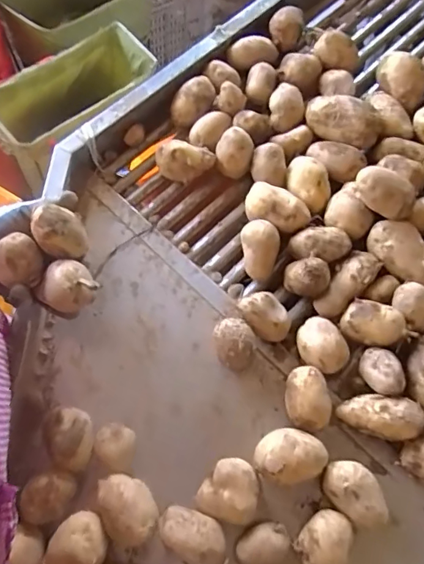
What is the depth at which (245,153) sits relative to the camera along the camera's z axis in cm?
67.4

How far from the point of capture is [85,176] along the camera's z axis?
69.7cm

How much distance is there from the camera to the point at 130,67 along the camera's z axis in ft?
3.55

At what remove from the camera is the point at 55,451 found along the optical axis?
1.752 feet

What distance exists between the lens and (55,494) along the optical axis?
52.0 cm

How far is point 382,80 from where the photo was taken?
72.6 centimetres

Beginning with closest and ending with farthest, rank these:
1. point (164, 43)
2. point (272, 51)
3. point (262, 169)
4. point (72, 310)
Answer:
point (72, 310)
point (262, 169)
point (272, 51)
point (164, 43)

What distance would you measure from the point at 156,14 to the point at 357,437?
1660 mm

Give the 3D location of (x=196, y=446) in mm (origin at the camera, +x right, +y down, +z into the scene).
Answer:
(-18, 195, 589)

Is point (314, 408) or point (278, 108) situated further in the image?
point (278, 108)

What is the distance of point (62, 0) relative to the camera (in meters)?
1.44

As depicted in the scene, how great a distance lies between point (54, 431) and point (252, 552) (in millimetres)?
245

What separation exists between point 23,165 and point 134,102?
0.38 meters

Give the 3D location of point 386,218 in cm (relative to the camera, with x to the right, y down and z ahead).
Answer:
(23.0, -8.4, 63.1)

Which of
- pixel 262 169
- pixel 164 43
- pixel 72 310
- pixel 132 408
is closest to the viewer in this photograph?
pixel 72 310

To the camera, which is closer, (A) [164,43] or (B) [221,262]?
(B) [221,262]

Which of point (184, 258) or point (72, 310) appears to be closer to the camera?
point (72, 310)

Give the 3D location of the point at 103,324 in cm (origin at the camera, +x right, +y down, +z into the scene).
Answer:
(-14.1, 5.4, 63.1)

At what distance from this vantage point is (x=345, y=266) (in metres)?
0.62

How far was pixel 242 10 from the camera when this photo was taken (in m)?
0.75

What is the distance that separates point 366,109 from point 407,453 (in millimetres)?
452

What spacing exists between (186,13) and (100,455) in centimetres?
167.4

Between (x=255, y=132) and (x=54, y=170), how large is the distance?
296mm
